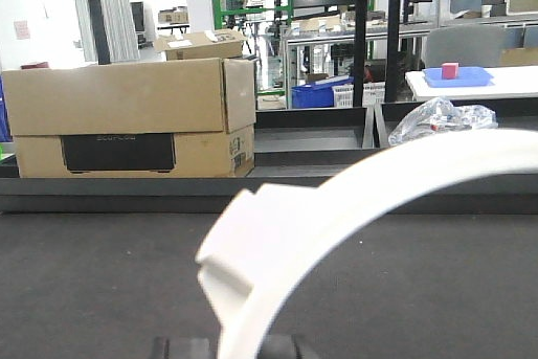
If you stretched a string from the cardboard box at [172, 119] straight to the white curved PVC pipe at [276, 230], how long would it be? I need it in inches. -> approx. 36.8 inches
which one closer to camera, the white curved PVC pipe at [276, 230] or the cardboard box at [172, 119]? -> the white curved PVC pipe
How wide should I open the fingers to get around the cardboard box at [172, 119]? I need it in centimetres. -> approx. 22.1 centimetres
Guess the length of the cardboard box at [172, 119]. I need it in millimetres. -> approx. 509 millimetres
